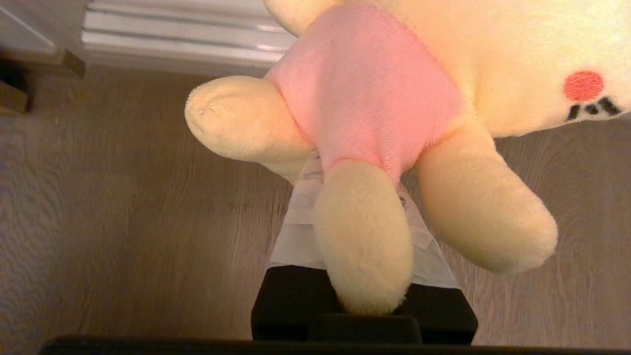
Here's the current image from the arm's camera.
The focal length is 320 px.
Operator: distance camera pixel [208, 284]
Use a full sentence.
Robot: Pixel [208, 284] appears at a camera distance of 23.7 in.
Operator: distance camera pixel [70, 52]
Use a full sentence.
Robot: Pixel [70, 52] appears at a camera distance of 23.8 in.
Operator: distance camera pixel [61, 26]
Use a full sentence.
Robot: Pixel [61, 26] appears at a camera distance of 21.4 in.
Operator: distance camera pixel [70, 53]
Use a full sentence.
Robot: Pixel [70, 53] appears at a camera distance of 23.8 in.
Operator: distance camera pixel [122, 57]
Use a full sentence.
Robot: Pixel [122, 57] appears at a camera distance of 24.6 in.
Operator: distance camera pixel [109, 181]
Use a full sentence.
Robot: Pixel [109, 181] appears at a camera distance of 24.4 in.
